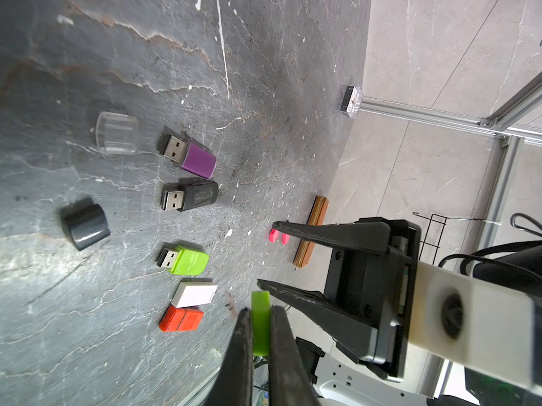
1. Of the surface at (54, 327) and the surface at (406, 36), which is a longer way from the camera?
surface at (406, 36)
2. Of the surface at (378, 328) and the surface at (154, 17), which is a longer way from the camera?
surface at (378, 328)
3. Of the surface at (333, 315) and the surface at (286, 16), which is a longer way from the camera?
surface at (286, 16)
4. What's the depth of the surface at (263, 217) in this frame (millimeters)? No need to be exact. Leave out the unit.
314
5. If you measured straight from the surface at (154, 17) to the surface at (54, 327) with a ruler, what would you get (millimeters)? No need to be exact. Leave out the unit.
147
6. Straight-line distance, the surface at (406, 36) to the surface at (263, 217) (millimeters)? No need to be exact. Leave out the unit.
605
